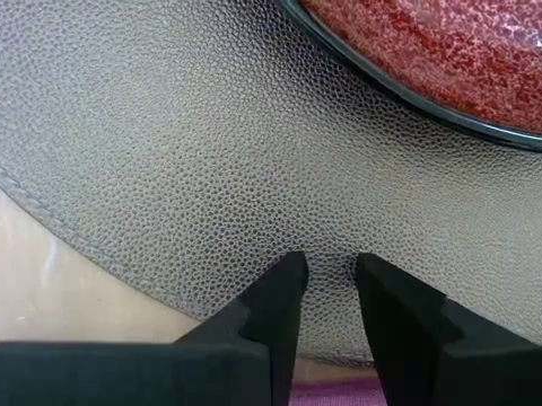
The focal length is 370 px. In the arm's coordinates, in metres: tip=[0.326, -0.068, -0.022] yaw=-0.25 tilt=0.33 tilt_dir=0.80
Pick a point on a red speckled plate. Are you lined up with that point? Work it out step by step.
Red speckled plate: at (533, 71)
Where the gripper would land: (332, 270)
Error right in the image ≈ 0.059 m
Error up in the image ≈ 0.059 m
Image right, in the arm's axes = (cos(yaw), sin(yaw)) = (cos(-0.25), sin(-0.25)) = (0.969, -0.247)
Image up, in the arm's axes = (-sin(yaw), cos(yaw)) = (0.247, 0.969)
Move = error right * image right + error up * image up = 0.059 * (0.969, -0.247) + 0.059 * (0.247, 0.969) = (0.072, 0.043) m
Goal = tip + move = (0.326, -0.068) + (0.072, 0.043) = (0.398, -0.025) m
Length of the move = sqrt(0.072^2 + 0.043^2) = 0.084 m
Lined up (within 0.02 m)? 0.084 >= 0.02, so no
